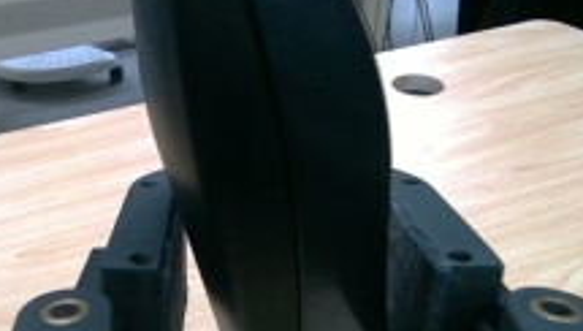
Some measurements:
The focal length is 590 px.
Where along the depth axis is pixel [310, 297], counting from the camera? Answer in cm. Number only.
7.4
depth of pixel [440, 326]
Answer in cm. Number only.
7.8
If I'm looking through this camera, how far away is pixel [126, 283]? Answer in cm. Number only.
7.1
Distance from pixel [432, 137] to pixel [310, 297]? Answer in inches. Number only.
17.8
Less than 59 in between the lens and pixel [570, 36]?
yes
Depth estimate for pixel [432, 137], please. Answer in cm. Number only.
51.0
